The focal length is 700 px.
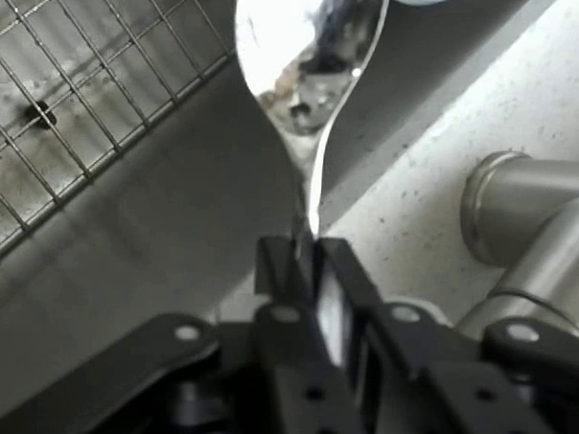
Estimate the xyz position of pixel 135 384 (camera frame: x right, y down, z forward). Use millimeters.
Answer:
(-23, 25, 104)

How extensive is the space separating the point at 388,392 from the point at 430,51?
0.291 metres

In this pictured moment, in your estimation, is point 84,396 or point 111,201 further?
point 111,201

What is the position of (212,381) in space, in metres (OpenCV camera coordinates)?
(-0.013, 0.028, 0.119)

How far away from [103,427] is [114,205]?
36.1 cm

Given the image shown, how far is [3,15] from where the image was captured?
416 mm

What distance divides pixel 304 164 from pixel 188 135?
0.325 metres

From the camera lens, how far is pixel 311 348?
11.8 cm

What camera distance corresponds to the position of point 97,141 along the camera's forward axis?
1.499 ft

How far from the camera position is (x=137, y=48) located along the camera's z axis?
46.7cm

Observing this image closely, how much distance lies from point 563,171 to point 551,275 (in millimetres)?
58

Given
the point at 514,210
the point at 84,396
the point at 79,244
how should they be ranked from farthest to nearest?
the point at 79,244 → the point at 514,210 → the point at 84,396

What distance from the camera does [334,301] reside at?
0.152m

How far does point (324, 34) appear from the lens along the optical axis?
15.7 centimetres

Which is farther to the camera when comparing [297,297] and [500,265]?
[500,265]

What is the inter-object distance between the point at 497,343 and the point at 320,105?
64 mm

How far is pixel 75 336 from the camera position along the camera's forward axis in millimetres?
326

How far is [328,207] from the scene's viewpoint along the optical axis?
303 millimetres

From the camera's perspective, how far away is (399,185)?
31.3 centimetres

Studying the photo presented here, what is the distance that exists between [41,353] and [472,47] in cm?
25.3

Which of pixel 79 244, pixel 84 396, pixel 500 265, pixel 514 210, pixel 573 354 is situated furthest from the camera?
pixel 79 244

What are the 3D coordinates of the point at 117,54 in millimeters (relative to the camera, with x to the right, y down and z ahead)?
(-115, -109, 458)

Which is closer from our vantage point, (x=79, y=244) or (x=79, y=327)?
(x=79, y=327)
